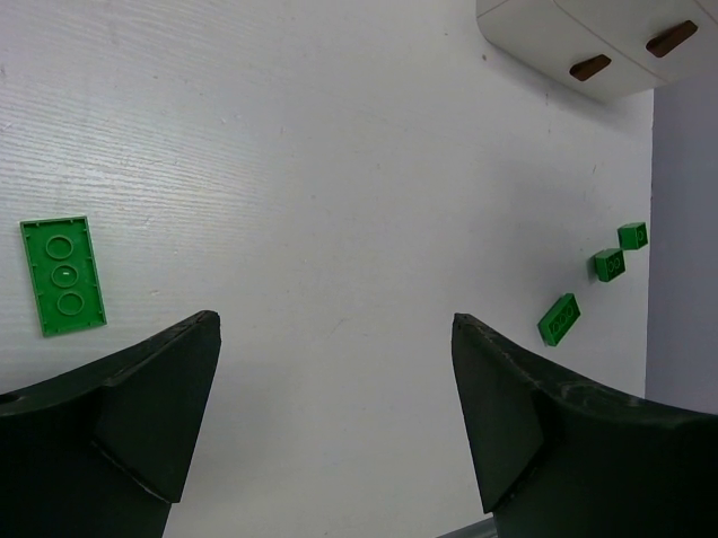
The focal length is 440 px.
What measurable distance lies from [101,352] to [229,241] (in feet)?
0.346

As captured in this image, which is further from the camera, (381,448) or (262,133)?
(381,448)

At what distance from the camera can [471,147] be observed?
44.5cm

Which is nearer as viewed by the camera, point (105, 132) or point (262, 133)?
point (105, 132)

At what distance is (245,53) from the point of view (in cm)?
31.3

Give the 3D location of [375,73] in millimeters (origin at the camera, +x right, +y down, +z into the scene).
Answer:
(14, -166, 378)

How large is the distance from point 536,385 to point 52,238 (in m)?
0.261

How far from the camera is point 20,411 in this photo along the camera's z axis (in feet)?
0.210

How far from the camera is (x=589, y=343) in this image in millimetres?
573

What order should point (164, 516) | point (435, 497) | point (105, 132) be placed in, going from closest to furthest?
point (164, 516), point (105, 132), point (435, 497)

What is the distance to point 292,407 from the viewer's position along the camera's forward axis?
0.334 m

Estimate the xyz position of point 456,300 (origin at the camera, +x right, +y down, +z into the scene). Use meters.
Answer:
(0.095, 0.031, 0.434)

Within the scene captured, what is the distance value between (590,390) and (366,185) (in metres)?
0.307

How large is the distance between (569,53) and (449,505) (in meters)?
0.478

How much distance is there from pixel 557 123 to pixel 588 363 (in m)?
0.304

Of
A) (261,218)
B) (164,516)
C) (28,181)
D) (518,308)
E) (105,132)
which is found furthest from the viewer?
(518,308)

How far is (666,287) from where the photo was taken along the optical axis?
2.267ft

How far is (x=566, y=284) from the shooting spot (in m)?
0.542

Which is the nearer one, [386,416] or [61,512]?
[61,512]

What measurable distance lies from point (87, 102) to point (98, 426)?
0.248 meters

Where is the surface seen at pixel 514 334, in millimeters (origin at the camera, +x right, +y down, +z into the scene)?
(169, 71, 484)

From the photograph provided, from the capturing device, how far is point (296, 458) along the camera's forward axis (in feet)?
1.102

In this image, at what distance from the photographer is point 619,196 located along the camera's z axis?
2.022 feet
